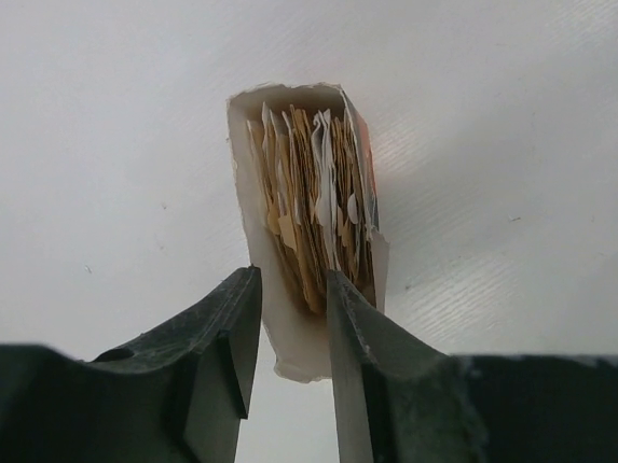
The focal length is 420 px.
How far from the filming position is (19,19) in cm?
34.5

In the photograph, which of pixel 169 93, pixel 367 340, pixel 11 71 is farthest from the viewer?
pixel 11 71

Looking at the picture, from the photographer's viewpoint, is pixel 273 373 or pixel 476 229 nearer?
pixel 476 229

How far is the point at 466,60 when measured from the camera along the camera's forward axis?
0.960 feet

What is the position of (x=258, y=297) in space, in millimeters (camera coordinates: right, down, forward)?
(-17, 22, 139)

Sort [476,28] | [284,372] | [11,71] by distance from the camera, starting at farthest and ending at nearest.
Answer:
[11,71] > [476,28] > [284,372]

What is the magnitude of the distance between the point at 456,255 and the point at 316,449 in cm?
19.3

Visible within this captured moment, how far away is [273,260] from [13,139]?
29.2 centimetres

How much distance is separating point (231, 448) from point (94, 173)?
312 millimetres

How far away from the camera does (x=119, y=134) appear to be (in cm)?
34.1

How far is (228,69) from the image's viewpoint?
0.321m

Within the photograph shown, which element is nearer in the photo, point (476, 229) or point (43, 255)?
point (476, 229)

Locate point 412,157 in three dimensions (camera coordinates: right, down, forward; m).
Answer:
(0.075, -0.053, 0.306)

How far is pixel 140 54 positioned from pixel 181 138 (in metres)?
0.075

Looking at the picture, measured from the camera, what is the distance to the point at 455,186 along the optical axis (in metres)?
0.303

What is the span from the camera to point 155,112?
1.096 ft

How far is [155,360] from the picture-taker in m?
0.068

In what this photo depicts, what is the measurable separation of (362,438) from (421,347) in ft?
0.084

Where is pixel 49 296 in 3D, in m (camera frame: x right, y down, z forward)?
(-0.230, 0.058, 0.369)

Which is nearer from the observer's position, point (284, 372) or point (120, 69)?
point (284, 372)

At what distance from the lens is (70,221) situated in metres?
0.357

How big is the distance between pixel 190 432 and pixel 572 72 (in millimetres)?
324

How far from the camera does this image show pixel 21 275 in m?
0.372
